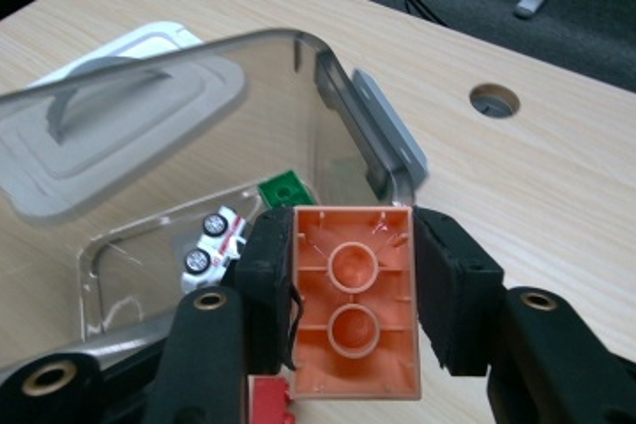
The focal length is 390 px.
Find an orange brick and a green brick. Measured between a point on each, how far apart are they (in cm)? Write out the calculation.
Orange brick: at (352, 301), depth ~ 9.3 cm
Green brick: at (287, 188), depth ~ 30.0 cm
Gap across the image ~ 5.2 cm
Depth gap = 30.0 - 9.3 = 20.7 cm
Straight-line distance = sqrt(gap across the image**2 + depth gap**2) = sqrt(5.2**2 + 20.7**2) = 21.3 cm
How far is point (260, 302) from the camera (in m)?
0.072
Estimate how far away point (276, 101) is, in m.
0.275
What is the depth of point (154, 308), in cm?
28.2
